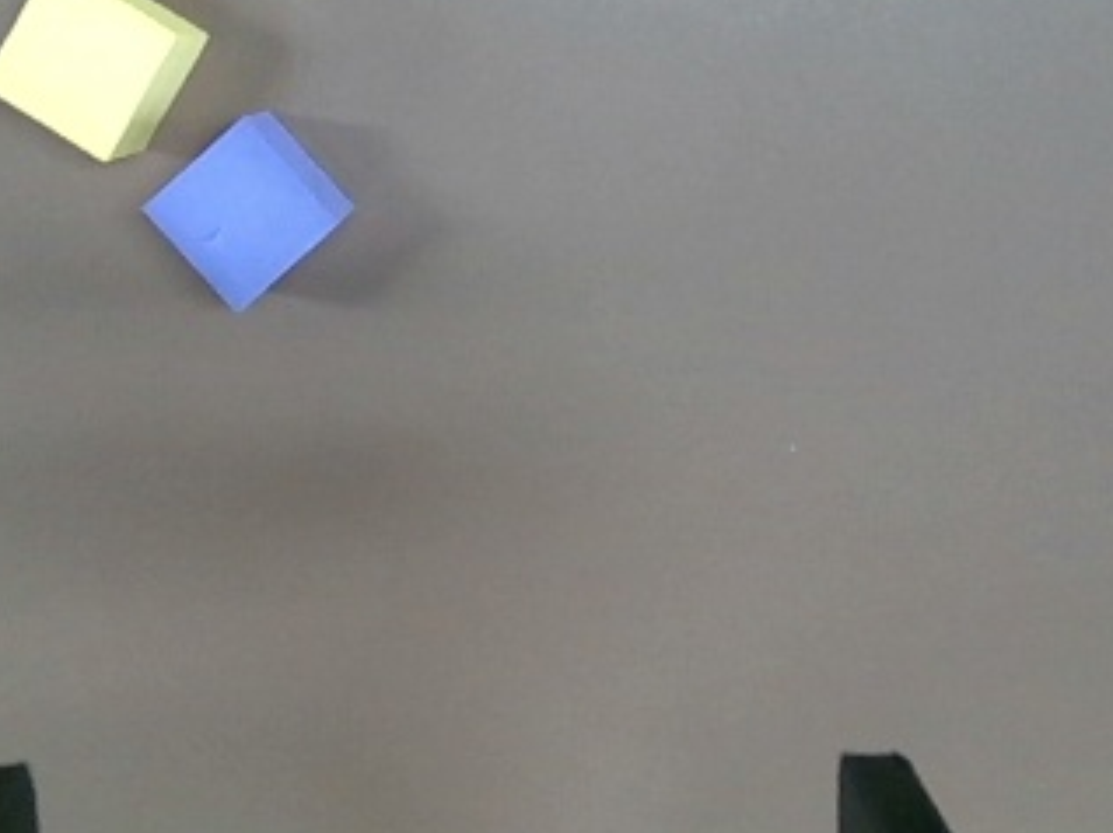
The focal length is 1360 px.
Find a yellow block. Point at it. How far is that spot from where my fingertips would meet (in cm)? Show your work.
Where the fingertips would meet: pixel (440, 782), depth ≈ 16.4 cm
Yellow block: pixel (96, 57), depth ≈ 55.7 cm
Forward = object depth − fingertip depth = 55.7 − 16.4 = 39.3 cm
Right of the fingertips ≈ -16.8 cm
Down from the fingertips ≈ -15.5 cm
Total distance = √(forward² + right² + down²) = √(39.3² + (-16.8)² + (-15.5)²) = 45.5 cm
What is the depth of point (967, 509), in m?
0.66
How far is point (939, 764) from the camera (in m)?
0.68
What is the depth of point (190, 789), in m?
0.68
